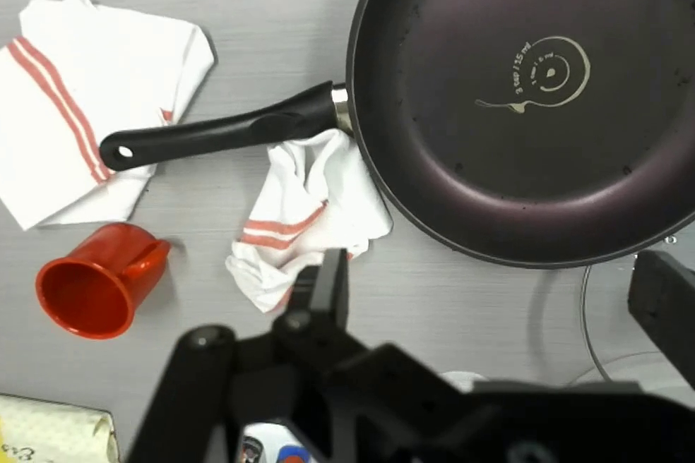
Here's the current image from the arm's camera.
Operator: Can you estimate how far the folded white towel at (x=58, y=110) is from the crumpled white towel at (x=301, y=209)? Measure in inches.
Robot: The distance is about 9.9 in.
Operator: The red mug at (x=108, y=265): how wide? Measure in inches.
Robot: Approximately 3.0 in.
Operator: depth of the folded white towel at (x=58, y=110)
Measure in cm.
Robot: The depth is 47.4 cm.
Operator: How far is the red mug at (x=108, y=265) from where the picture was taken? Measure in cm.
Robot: The camera is 47.2 cm from the red mug at (x=108, y=265).
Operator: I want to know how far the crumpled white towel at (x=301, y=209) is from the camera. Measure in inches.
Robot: Close to 17.0 in.
